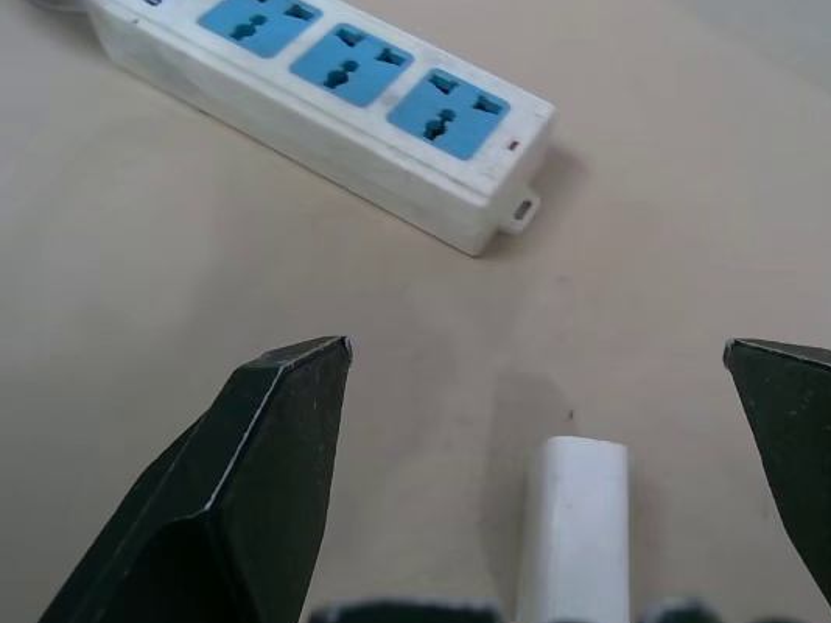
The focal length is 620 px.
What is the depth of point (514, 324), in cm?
22.2
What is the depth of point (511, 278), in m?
0.23
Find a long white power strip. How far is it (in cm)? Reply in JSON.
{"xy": [375, 109], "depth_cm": 21.2}
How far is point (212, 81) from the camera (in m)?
0.22
